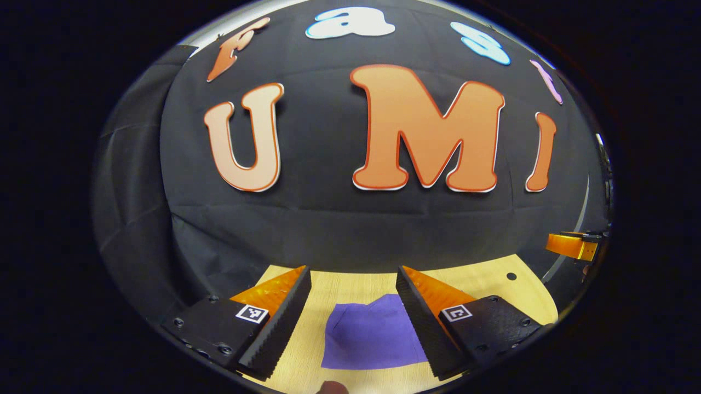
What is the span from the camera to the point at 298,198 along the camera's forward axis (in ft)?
1.500

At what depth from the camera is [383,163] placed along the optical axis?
0.378 metres

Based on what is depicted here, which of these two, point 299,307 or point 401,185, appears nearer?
point 299,307

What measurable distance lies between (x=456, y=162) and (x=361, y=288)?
1.823 feet

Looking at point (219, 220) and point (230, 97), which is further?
point (219, 220)

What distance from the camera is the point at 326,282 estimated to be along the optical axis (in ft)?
1.982

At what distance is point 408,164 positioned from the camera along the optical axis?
1.241 feet

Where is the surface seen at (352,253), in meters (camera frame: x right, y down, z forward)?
(0.008, 0.192, 0.543)

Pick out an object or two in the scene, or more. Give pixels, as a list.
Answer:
- purple garment (372, 336)
- wooden table (493, 279)

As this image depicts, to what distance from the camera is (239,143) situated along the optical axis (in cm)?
39.9

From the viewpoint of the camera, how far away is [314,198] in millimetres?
451

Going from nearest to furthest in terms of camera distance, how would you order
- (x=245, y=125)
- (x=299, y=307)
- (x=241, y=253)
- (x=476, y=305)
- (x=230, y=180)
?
(x=476, y=305), (x=299, y=307), (x=245, y=125), (x=230, y=180), (x=241, y=253)

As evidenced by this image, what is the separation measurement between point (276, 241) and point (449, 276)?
2.219 feet

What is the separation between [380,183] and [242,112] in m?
0.431

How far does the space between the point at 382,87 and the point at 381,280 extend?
26.77 inches

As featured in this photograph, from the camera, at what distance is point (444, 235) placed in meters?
0.473

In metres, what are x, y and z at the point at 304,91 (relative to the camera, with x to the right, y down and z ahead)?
(-0.106, -0.288, 0.321)

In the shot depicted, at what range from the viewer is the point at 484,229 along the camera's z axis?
1.474ft
